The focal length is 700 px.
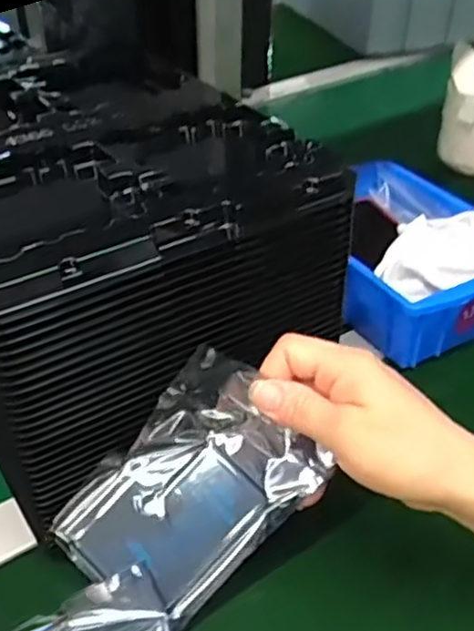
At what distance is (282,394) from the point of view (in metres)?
0.351

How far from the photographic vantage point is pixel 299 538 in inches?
14.84

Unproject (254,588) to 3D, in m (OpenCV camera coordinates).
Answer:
(0.009, 0.146, 0.364)

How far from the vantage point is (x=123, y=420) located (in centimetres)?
35.7

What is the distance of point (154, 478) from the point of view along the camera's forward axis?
1.203ft

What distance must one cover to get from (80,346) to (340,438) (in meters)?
0.130

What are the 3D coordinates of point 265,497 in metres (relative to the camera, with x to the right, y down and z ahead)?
(0.015, 0.096, 0.361)

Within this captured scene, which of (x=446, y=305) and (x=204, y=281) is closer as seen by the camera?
(x=204, y=281)

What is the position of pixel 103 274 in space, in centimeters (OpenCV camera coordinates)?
(-6.1, -1.8, 31.6)

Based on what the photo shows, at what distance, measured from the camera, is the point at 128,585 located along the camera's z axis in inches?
14.15

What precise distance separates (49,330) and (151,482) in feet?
0.341

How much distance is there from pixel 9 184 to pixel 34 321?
0.126m

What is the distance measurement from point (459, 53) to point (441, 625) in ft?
1.551

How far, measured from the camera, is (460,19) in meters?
1.162

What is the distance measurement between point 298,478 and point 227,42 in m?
0.663

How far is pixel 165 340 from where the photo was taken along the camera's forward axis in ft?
1.152

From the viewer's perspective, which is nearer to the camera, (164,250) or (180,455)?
(164,250)

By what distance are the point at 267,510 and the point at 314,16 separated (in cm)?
110.8

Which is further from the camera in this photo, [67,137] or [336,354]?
[67,137]

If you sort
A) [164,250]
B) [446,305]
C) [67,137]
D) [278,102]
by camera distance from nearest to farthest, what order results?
[164,250]
[67,137]
[446,305]
[278,102]

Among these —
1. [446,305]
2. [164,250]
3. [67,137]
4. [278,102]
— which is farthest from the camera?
[278,102]

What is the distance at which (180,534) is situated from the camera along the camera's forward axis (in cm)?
36.2

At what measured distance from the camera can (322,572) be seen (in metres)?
0.367
